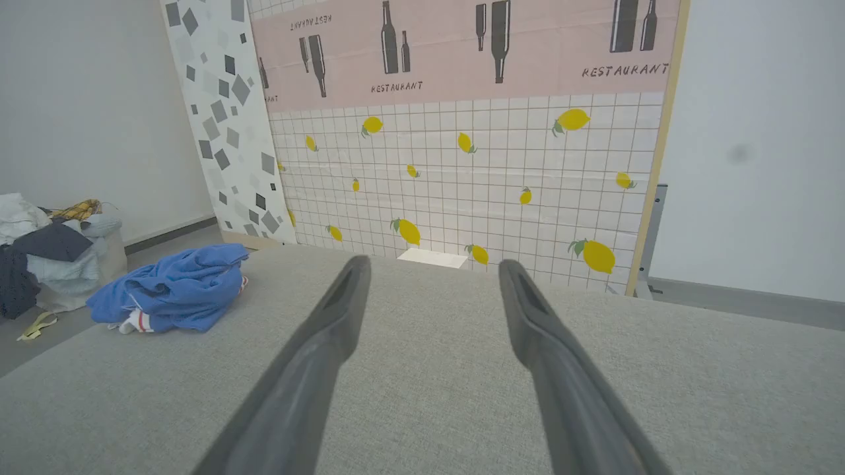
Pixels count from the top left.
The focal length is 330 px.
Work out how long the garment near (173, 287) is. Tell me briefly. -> Around 205 mm long.
